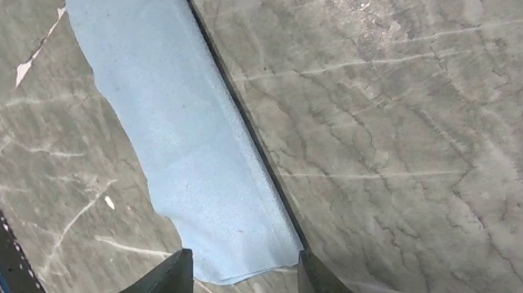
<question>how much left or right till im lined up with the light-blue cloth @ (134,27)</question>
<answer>Left: 4.5 centimeters</answer>
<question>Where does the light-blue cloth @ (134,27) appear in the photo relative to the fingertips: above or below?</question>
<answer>Above</answer>
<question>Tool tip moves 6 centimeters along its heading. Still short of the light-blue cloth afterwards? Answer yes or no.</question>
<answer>Yes</answer>
